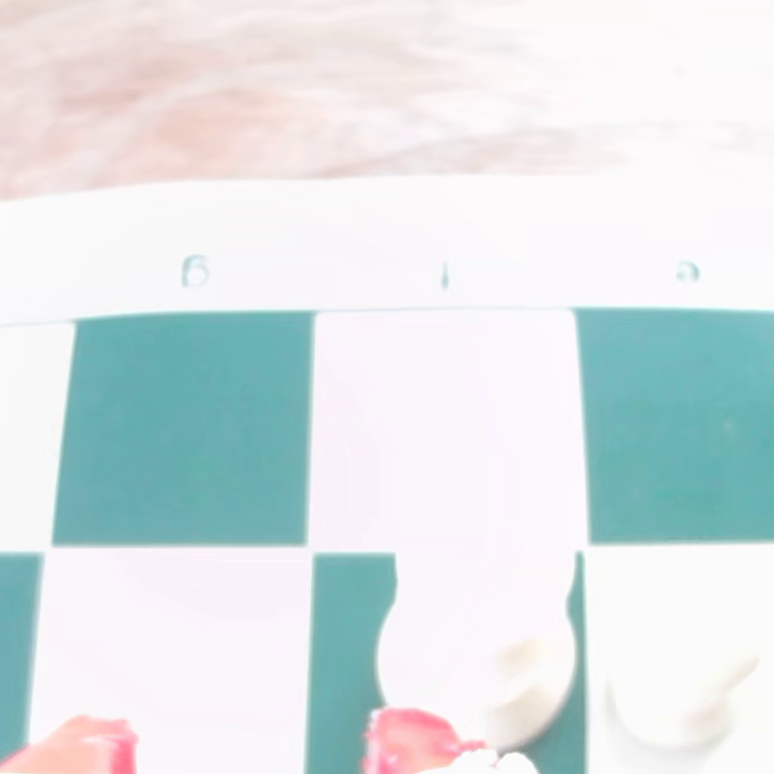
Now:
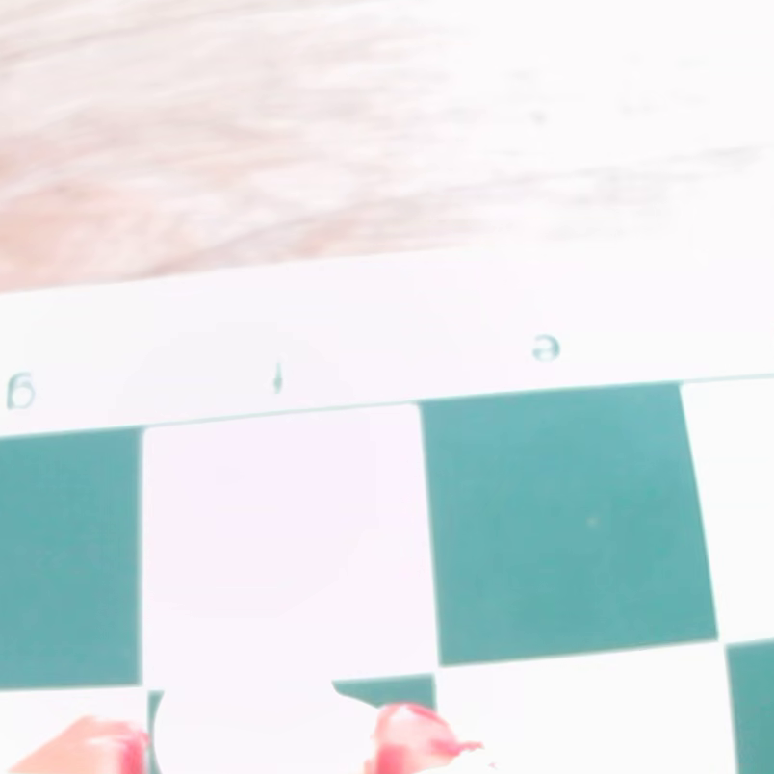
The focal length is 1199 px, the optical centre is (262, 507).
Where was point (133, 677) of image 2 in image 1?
[299, 539]
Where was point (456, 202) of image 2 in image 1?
[606, 137]
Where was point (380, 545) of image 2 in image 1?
[537, 432]
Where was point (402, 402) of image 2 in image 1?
[558, 308]
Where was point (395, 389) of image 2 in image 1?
[552, 296]
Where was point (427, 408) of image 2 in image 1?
[581, 316]
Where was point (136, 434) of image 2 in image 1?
[308, 318]
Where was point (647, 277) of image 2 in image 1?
out of view
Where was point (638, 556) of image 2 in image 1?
[766, 462]
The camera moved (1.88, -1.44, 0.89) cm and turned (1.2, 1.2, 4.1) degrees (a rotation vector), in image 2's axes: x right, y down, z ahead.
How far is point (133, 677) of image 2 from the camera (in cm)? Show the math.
Same point in image 1: (299, 539)
Lens distortion: small
With the camera's turn undone = (299, 539) rotated by (-1.2, -1.2, -4.1) degrees = (277, 562)
Parallax in x = 277 - 133 = 144 px
Pixels from centre = 277 - 262 = 15 px
Depth = (focal length * move right - pixels from centre * move ahead) / parallax = (1199 * 1.88 - 15 * 0.89) / 144 = (2254.12 - 13.35) / 144 = 2240.77 / 144 = 15.6 cm
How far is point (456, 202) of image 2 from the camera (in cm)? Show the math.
Same point in image 1: (606, 137)
Lens distortion: too large to triangulate
Estimated depth ~ 17.2 cm
